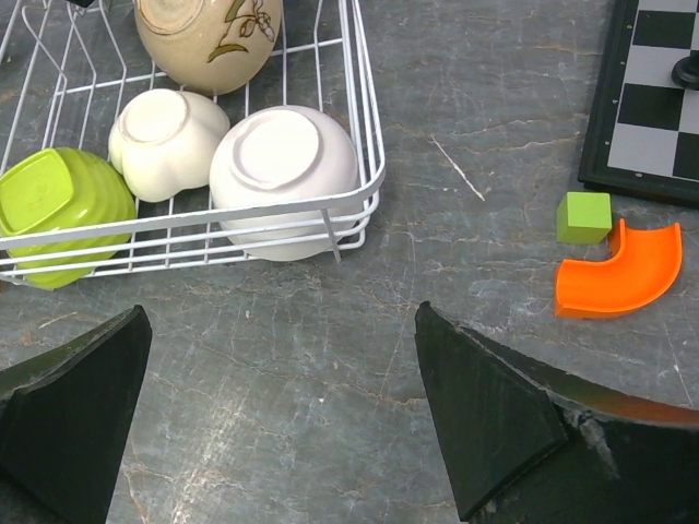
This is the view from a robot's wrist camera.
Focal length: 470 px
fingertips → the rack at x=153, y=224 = 12 centimetres
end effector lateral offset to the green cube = 19 centimetres right
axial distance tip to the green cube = 12 centimetres
